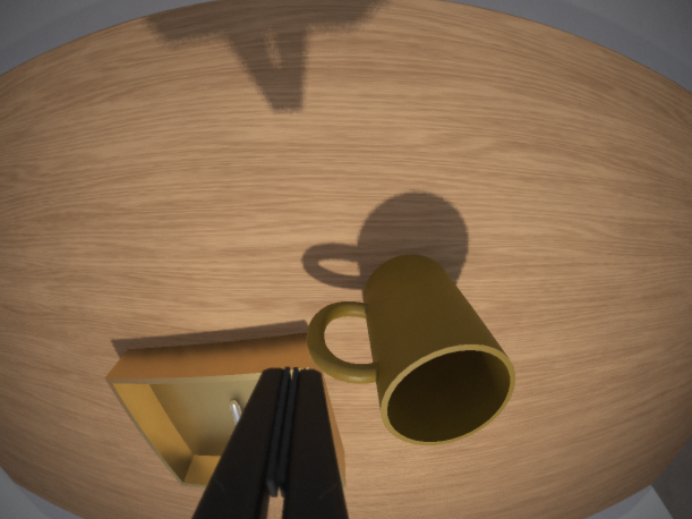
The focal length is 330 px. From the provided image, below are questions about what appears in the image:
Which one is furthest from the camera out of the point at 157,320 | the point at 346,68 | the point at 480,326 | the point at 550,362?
the point at 550,362

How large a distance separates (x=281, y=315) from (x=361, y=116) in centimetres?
15.3

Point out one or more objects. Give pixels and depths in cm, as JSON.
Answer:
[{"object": "mug", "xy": [413, 335], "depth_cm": 14.6}, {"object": "plug", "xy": [235, 410], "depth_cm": 26.7}, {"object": "tray", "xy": [202, 409], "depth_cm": 27.9}]

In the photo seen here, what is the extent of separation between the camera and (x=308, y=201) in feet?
0.709

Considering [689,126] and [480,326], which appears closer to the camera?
[480,326]

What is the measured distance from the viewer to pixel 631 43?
81.1 centimetres

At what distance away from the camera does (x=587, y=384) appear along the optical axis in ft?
0.968

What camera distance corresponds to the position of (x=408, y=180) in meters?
0.213

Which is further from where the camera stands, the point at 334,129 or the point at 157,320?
the point at 157,320

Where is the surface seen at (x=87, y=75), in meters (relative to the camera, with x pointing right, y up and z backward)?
(-0.196, 0.140, -0.172)

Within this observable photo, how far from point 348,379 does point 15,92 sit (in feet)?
1.190

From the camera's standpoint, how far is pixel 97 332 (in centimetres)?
25.0

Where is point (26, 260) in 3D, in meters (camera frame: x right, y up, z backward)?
(-0.315, -0.002, -0.222)

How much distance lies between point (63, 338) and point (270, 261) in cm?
25.5

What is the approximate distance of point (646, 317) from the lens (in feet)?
0.879

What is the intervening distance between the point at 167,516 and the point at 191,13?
2.191 ft

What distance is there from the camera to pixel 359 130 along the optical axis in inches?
7.90

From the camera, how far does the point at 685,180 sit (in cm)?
21.2
